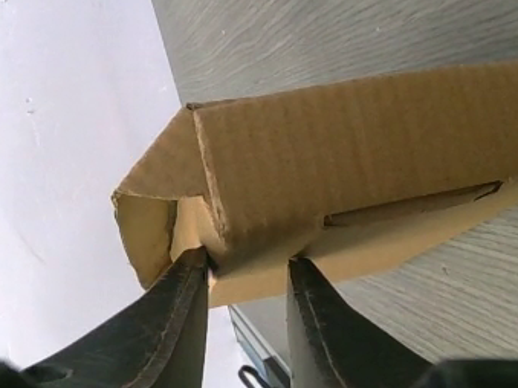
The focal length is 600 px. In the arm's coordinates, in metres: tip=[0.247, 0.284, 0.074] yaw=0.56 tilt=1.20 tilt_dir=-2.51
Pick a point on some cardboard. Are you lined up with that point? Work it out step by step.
Cardboard: at (358, 173)
Spot straight below the gripper: (246, 267)
Offset right in the image ≈ 0.010 m
Offset up in the image ≈ 0.041 m
Image right, in the arm's axes = (cos(yaw), sin(yaw)) = (cos(0.56), sin(0.56)) = (0.847, 0.531)
Image up, in the arm's axes = (-sin(yaw), cos(yaw)) = (-0.531, 0.847)
Move = offset right * image right + offset up * image up = 0.010 * (0.847, 0.531) + 0.041 * (-0.531, 0.847) = (-0.013, 0.040) m
New position = tip + move = (0.247, 0.284) + (-0.013, 0.040) = (0.234, 0.324) m
Length of the move = sqrt((-0.013)^2 + 0.040^2) = 0.042 m
Lined up (within 0.02 m)? 0.042 >= 0.02, so no
